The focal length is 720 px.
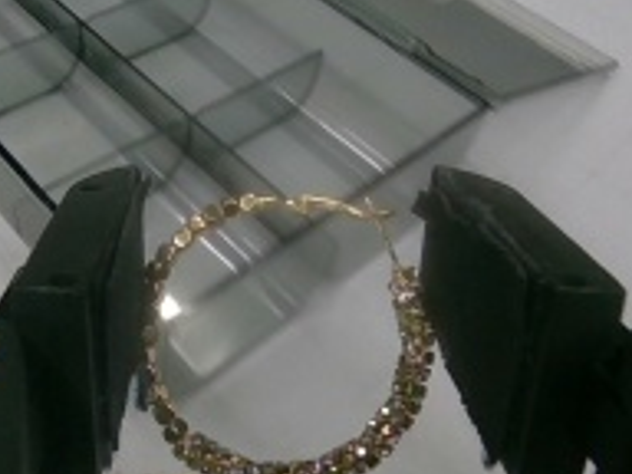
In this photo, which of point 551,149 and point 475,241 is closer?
point 475,241

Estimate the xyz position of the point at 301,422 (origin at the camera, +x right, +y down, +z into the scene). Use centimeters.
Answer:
(-0.4, 4.8, 18.7)

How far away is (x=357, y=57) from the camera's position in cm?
23.6

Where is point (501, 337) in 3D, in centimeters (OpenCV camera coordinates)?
(2.0, 1.1, 8.3)

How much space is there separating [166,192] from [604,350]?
166mm

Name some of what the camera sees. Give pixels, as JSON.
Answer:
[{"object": "gold rhinestone hoop", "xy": [281, 347]}]

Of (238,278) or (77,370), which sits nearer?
(77,370)

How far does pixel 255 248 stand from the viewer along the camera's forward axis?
0.703ft

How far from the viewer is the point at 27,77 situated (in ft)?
0.769

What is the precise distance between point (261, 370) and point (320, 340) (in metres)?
0.020

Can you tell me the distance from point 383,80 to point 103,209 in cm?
16.1

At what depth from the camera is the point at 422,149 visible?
194 millimetres

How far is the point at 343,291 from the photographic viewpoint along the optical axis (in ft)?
0.706

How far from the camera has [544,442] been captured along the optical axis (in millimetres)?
81

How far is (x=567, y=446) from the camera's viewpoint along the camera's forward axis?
0.081 meters

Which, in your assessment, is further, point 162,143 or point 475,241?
point 162,143

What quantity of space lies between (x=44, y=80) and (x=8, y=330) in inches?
7.56

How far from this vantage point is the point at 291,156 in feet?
0.804
